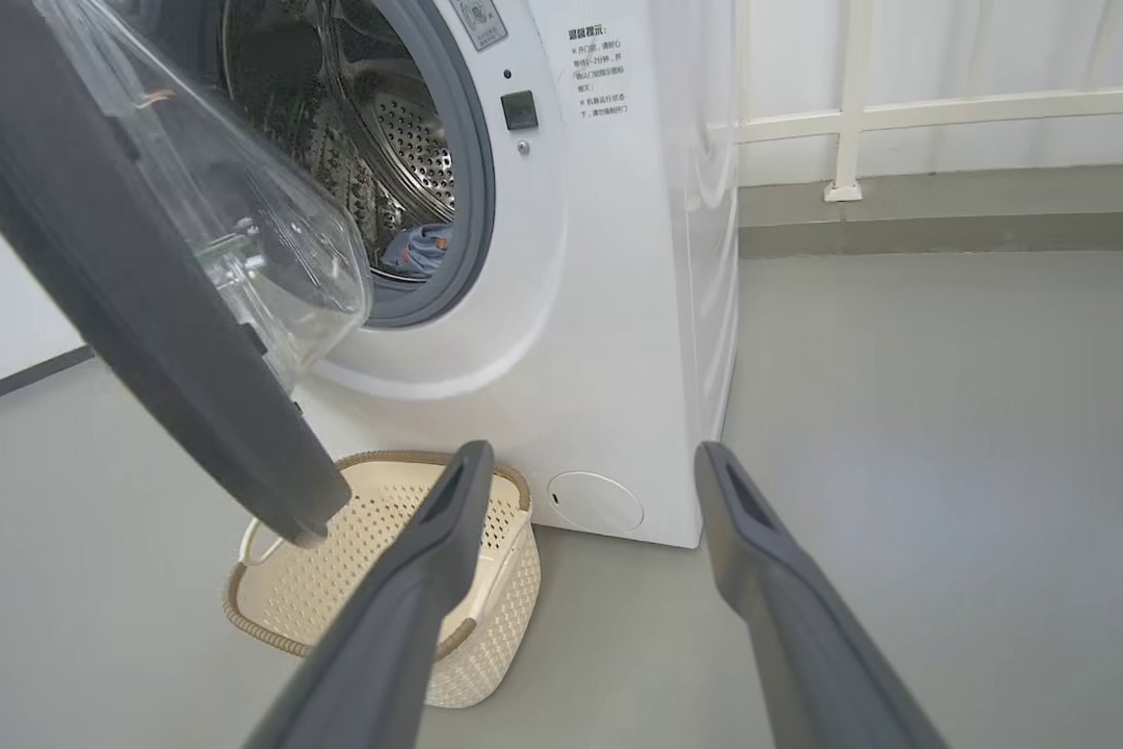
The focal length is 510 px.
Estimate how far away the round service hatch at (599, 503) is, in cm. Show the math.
True span ≈ 10.3 cm
Edge pixels: (549, 496), (643, 510)
Span in pixels = √((643 − 549)² + (510 − 496)²) = 95 px
Depth = focal length × true span / span in pixels = 510 × 10.3 / 95 = 55.3 cm
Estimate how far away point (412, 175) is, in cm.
70.9
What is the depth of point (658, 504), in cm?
51.2
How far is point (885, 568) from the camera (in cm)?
50.2
